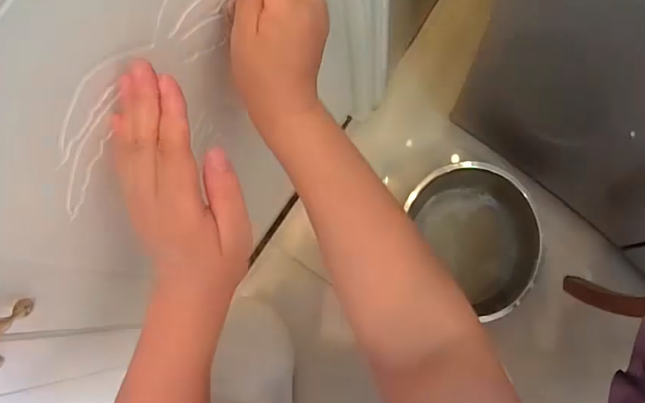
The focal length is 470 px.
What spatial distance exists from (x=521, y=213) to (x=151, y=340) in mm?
663

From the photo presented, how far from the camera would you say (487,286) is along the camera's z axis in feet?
2.59

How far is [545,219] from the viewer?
81.5 centimetres

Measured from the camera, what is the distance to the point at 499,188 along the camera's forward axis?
0.78 meters

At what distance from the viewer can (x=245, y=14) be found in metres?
0.29

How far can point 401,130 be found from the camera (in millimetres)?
874

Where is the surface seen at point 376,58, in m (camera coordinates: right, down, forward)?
(0.090, -0.218, 0.693)

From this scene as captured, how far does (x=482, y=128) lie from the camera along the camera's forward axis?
0.85 metres

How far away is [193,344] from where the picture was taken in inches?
12.01

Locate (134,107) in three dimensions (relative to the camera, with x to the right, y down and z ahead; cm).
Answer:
(-10.4, -5.5, 24.5)

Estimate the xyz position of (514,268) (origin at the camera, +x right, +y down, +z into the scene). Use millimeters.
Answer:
(344, 110, 769)

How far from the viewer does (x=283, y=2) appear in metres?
0.28

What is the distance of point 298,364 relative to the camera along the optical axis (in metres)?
0.82
